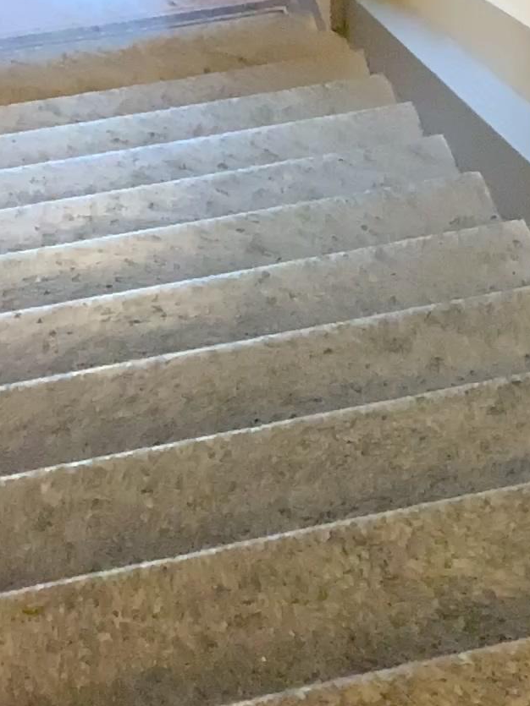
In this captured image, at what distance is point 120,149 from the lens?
4228 millimetres

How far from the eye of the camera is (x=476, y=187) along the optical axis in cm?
353

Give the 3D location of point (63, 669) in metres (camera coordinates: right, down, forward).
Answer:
(-0.30, 0.47, 2.04)

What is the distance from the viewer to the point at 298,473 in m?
2.42

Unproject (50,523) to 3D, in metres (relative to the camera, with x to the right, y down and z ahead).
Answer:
(-0.37, 0.29, 2.38)

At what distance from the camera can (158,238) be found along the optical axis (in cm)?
349

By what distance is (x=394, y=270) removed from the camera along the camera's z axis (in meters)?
3.11

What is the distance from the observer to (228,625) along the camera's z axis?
2065 millimetres

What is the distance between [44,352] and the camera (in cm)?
296

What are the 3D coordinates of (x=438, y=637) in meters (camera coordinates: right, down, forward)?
(0.26, 0.43, 2.04)

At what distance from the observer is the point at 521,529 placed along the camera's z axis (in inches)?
84.9

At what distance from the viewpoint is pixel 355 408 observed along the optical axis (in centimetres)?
258
